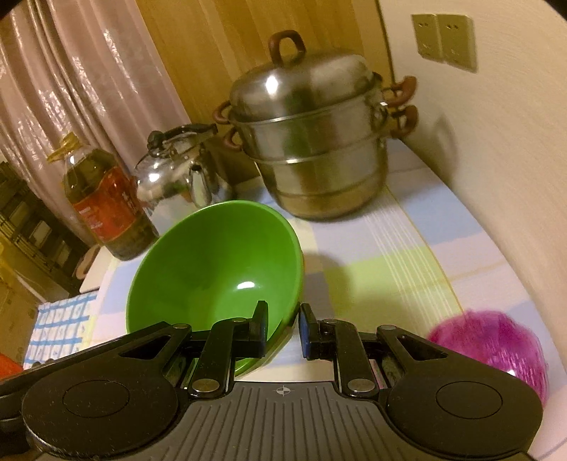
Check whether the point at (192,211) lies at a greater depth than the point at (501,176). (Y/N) Y
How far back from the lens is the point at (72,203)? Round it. roughly 0.48 meters
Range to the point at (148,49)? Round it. roughly 1.03 meters
